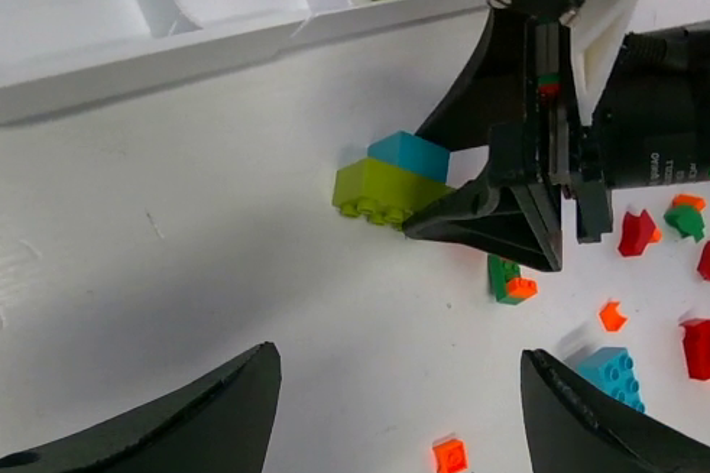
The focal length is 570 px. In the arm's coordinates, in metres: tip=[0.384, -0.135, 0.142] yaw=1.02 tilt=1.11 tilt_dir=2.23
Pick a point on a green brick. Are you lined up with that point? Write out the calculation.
Green brick: at (379, 191)
Spot straight below the gripper: (243, 354)
Offset right in the image ≈ 0.051 m
Offset up in the image ≈ 0.077 m
Image right, in the arm's axes = (cos(yaw), sin(yaw)) = (cos(1.02), sin(1.02)) = (0.523, 0.852)
Image up, in the arm's axes = (-sin(yaw), cos(yaw)) = (-0.852, 0.523)
Move = offset right × image right + offset up × image up = 0.051 × (0.523, 0.852) + 0.077 × (-0.852, 0.523) = (-0.039, 0.084) m
New position = tip + move = (0.384, -0.135) + (-0.039, 0.084) = (0.345, -0.051) m
Distance to move = √((-0.039)² + 0.084²) = 0.093 m
Lined up (within 0.02 m)? 0.093 ≥ 0.02, so no
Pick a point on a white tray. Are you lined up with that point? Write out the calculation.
White tray: at (83, 22)
Spot straight below the gripper: (243, 354)
Offset right in the image ≈ -0.074 m
Offset up in the image ≈ 0.132 m
Image right, in the arm's axes = (cos(yaw), sin(yaw)) = (cos(1.02), sin(1.02)) = (0.523, 0.852)
Image up, in the arm's axes = (-sin(yaw), cos(yaw)) = (-0.852, 0.523)
Move = offset right × image right + offset up × image up = -0.074 × (0.523, 0.852) + 0.132 × (-0.852, 0.523) = (-0.151, 0.006) m
New position = tip + move = (0.384, -0.135) + (-0.151, 0.006) = (0.233, -0.129) m
Distance to move = √((-0.151)² + 0.006²) = 0.151 m
Lined up (within 0.02 m)? 0.151 ≥ 0.02, so no
